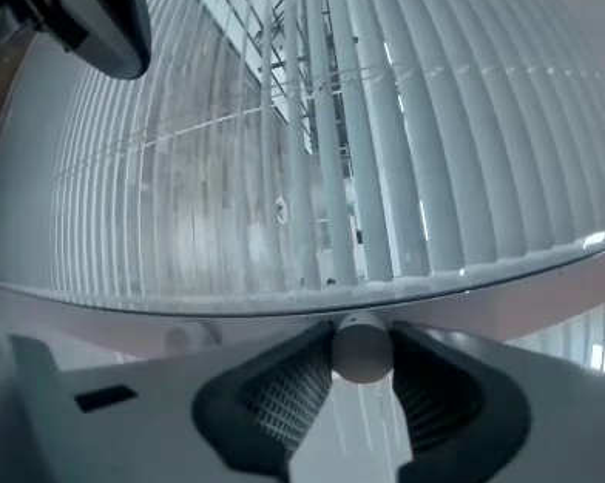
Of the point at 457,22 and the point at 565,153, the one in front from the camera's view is the point at 565,153.
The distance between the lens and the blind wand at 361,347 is 110 millimetres.
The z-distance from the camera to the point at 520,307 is 91 millimetres.
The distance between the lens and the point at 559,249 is 100 millimetres.
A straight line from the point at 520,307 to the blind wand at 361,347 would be 90 millimetres long.
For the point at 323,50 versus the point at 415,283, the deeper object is the point at 323,50.
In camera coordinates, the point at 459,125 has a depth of 126 millimetres.
